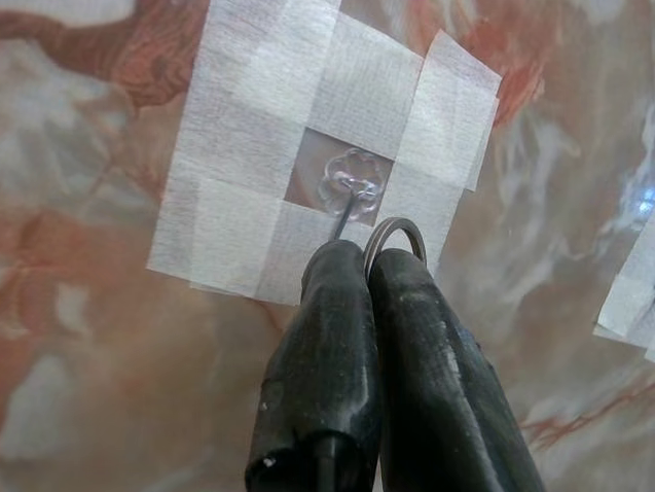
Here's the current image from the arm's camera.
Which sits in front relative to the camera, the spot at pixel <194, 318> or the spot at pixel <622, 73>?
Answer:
spot at pixel <194, 318>
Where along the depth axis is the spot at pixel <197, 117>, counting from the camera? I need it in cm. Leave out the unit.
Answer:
11.5
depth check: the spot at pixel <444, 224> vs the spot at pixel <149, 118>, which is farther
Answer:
spot at pixel <444, 224>
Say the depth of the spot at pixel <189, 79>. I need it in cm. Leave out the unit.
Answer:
11.2
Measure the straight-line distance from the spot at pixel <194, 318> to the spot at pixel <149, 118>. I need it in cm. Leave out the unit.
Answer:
6.0
